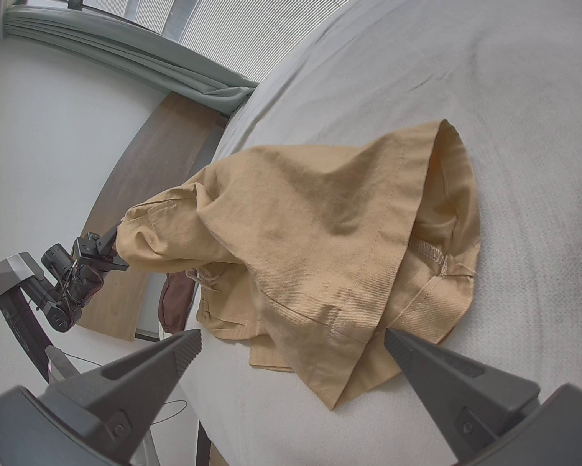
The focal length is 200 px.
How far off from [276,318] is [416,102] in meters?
0.211

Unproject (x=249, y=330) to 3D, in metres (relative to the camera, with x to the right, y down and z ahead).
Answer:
(-0.048, 0.113, 0.213)

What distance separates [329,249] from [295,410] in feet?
0.475

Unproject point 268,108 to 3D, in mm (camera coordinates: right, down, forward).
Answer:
(-67, -371, 533)

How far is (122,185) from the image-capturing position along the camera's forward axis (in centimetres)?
81.5

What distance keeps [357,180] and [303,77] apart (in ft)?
1.556

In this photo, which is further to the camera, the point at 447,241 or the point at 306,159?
the point at 306,159

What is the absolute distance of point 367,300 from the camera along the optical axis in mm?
93

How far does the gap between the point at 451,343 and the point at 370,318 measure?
1.92 inches

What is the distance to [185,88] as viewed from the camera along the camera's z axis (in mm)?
980

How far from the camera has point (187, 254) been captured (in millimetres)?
238

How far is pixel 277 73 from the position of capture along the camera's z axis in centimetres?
74.2

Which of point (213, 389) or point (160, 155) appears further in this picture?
point (160, 155)

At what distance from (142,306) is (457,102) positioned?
118.4 cm

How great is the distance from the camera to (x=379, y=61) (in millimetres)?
206

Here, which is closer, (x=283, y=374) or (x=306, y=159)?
(x=306, y=159)

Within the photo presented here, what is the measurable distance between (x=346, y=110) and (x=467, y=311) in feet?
0.813

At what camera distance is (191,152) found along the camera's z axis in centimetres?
108.6

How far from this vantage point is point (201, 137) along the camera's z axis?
3.744ft

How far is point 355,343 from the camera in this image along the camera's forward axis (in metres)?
0.094

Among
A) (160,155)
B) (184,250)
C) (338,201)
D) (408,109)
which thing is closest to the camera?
(338,201)

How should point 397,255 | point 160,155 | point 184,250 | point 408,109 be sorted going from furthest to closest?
point 160,155 > point 184,250 > point 408,109 > point 397,255

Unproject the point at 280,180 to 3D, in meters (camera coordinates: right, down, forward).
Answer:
(-0.008, -0.037, 0.137)
